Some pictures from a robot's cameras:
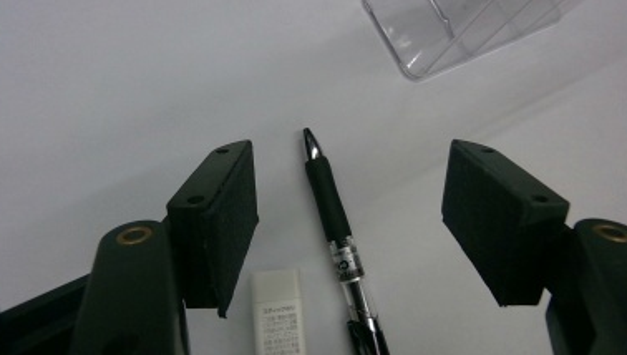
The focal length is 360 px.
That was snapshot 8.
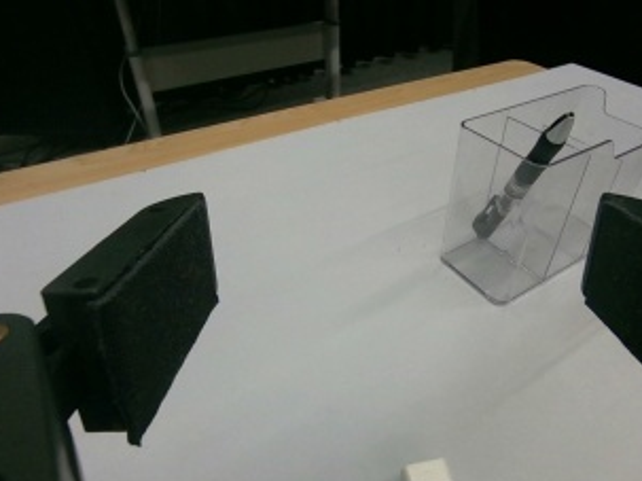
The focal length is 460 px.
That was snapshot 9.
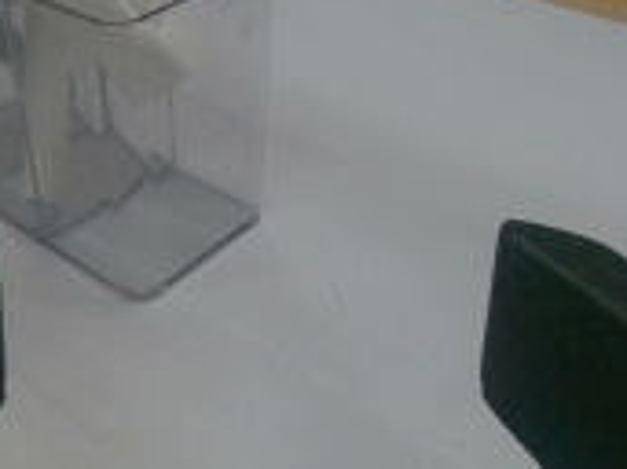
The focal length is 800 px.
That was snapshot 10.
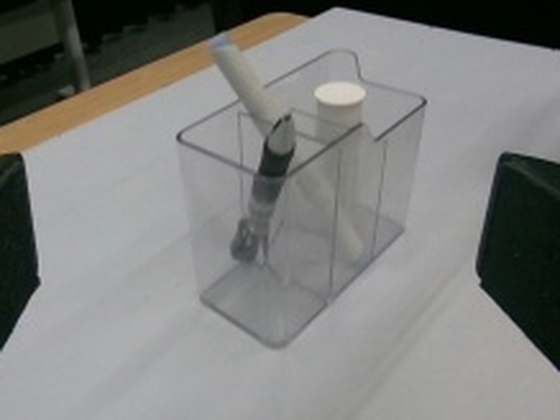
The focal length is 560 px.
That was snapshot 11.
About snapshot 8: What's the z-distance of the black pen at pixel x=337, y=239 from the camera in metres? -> 0.162 m
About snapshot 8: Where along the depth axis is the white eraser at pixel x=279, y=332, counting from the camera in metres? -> 0.138 m
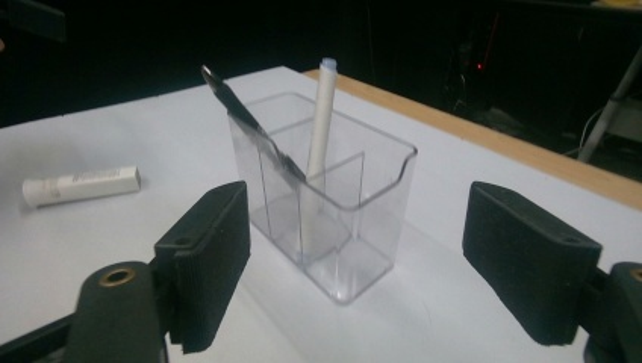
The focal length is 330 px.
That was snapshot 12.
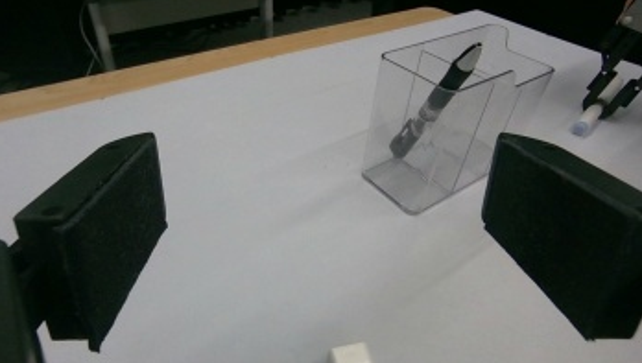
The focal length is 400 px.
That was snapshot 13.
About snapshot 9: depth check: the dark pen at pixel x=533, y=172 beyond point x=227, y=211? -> no
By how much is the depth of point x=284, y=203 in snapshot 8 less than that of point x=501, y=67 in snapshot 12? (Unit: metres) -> 1.699 m
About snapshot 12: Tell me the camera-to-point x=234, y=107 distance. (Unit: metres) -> 0.231 m
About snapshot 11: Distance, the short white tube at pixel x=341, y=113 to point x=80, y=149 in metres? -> 0.240 m
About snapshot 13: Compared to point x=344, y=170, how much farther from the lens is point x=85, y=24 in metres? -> 1.238 m
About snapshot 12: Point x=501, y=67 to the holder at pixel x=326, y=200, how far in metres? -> 2.088 m
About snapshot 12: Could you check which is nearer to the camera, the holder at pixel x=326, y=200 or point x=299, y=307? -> the holder at pixel x=326, y=200
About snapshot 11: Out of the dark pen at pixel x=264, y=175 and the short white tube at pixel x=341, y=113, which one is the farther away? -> the short white tube
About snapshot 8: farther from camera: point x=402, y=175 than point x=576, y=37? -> no
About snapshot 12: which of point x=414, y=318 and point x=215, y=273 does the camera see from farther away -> point x=414, y=318
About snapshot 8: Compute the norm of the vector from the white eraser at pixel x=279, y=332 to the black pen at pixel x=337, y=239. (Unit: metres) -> 0.046 m
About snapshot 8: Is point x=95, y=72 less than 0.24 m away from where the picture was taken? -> yes
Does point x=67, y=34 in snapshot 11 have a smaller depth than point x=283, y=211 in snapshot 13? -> no
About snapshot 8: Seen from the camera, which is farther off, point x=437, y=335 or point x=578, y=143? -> point x=578, y=143
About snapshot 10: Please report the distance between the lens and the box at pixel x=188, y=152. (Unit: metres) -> 0.214 m
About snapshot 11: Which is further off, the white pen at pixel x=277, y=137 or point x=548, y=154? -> point x=548, y=154
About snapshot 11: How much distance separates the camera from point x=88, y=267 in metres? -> 0.328 m
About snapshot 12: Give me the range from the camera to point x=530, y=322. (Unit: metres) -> 0.073 m
